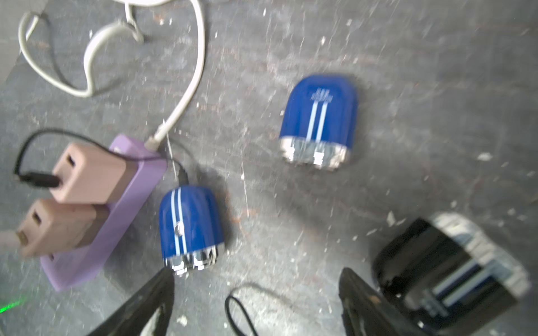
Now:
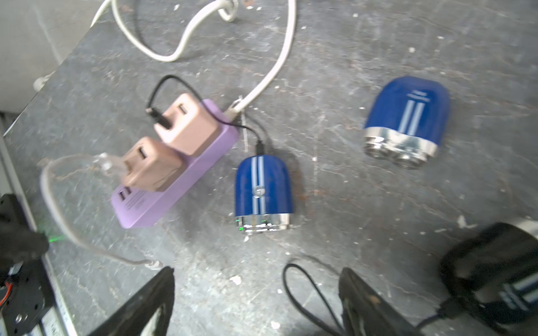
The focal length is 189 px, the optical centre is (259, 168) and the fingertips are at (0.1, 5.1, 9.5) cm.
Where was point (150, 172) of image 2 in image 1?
[52, 236]
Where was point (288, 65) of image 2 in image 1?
[205, 79]
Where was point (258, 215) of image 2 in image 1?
[182, 255]
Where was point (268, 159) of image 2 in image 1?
[189, 189]
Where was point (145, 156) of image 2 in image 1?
[40, 222]
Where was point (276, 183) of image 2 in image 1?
[199, 214]
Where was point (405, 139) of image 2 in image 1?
[315, 146]
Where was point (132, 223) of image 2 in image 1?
[64, 283]
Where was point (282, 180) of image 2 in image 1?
[206, 209]
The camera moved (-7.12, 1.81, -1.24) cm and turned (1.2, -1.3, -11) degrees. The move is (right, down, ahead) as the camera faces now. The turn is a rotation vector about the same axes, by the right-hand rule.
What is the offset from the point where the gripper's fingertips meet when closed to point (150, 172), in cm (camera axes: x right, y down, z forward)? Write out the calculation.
In image 1: (52, 236)
Lens distortion: small
Without the rotation = (52, 236) rotated by (-1.2, 1.3, 11) degrees = (51, 199)
Shift in x = 51 - 150 = -99 px
Pixels from centre = 51 - 259 = -208 px
Depth = (focal length · move right - pixels from centre · move ahead) / shift = (189 · (-7.12) - (-208) · (-1.24)) / (-99) = (-1345.68 - 257.92) / (-99) = -1603.6 / (-99) = 16.2 cm
Right of the camera = (x - centre x) · depth / focal length = (150 - 259) · 16.2 / 189 = -9.3 cm
Down from the camera = (y - centre y) · depth / focal length = (172 - 168) · 16.2 / 189 = 0.3 cm
From the fingertips = (right, down, depth) - fingertips = (-9.3, 0.3, 16.2) - (0.1, 5.1, 9.5) = (-9.4, -4.8, 6.7) cm
If I closed now, would that point be between the fingertips? no
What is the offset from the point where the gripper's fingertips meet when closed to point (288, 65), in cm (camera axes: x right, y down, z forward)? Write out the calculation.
In image 1: (205, 79)
Lens distortion: small
Without the rotation = (205, 79) rotated by (-1.2, 1.3, 11) degrees = (227, 76)
Shift in x = 227 - 288 = -61 px
Pixels from centre = 227 - 259 = -32 px
Depth = (focal length · move right - pixels from centre · move ahead) / shift = (189 · (-7.12) - (-32) · (-1.24)) / (-61) = (-1345.68 - 39.68) / (-61) = -1385.36 / (-61) = 22.7 cm
Right of the camera ≈ 3.5 cm
Down from the camera ≈ -11.5 cm
From the fingertips = (right, down, depth) - fingertips = (3.5, -11.5, 22.7) - (0.1, 5.1, 9.5) = (3.4, -16.6, 13.2) cm
If I closed now, would that point be between the fingertips? no
